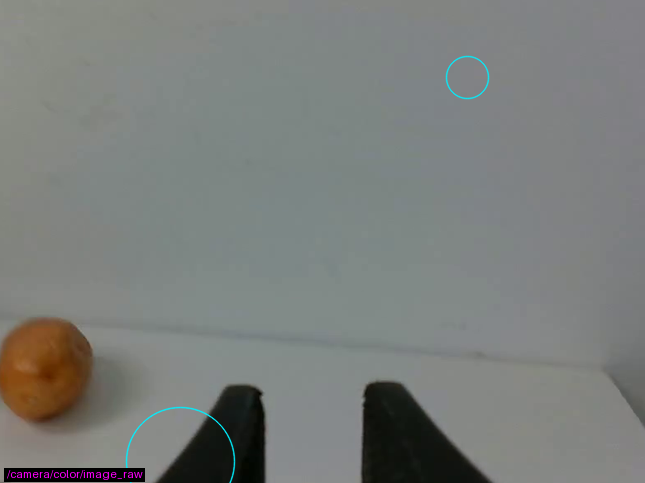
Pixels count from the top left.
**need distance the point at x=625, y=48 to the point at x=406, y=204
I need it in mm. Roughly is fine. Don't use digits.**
one hundred eighty-six millimetres

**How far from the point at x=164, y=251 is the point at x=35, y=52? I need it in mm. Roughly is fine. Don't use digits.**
one hundred eighty millimetres

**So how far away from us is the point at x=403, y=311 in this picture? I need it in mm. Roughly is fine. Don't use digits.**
six hundred twenty-six millimetres

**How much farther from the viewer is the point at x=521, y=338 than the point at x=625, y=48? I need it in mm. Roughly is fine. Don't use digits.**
one hundred seven millimetres

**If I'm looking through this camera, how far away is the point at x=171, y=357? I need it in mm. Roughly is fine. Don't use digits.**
five hundred ninety-seven millimetres

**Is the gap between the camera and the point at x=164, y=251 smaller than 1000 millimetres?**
yes

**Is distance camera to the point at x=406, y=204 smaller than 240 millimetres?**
no

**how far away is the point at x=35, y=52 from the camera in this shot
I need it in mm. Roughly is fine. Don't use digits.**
five hundred forty-one millimetres

